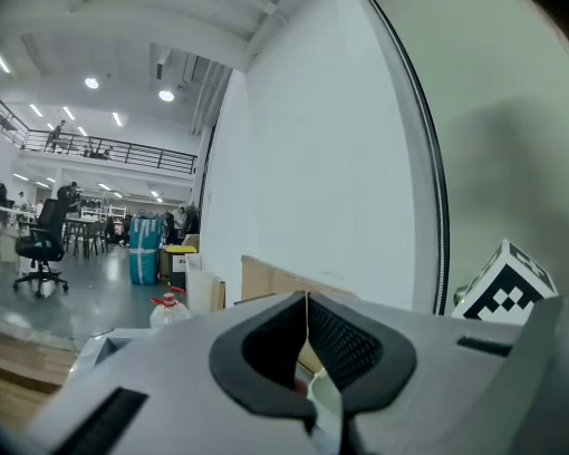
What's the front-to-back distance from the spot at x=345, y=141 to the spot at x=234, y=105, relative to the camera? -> 1.122 m
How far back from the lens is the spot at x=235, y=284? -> 0.878 m
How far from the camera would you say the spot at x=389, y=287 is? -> 0.225 m
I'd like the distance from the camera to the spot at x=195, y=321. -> 0.077 m
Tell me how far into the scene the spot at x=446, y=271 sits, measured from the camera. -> 0.295 m
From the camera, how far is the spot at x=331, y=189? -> 0.350 m
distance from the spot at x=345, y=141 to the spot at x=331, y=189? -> 0.110 m
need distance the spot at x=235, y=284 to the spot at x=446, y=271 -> 0.891 m
